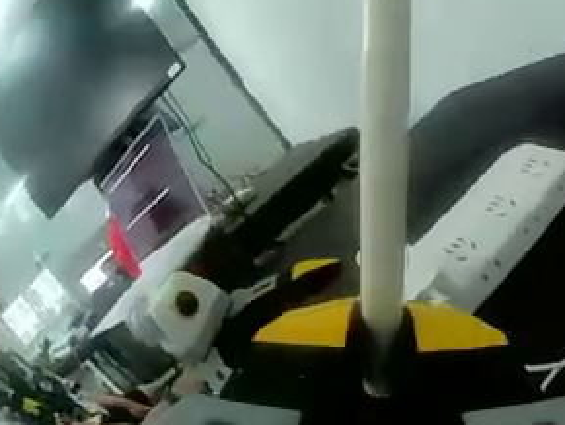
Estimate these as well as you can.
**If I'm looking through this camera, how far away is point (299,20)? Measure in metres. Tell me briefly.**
Estimated at 1.35 metres.

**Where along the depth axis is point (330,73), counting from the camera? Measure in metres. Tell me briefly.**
Somewhere near 1.46 metres.

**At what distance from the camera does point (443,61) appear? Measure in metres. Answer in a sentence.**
The depth is 0.90 metres.

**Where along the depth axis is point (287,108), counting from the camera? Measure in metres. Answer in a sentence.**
Its depth is about 2.22 metres.

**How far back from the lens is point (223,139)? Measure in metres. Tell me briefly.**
Depth: 2.86 metres.

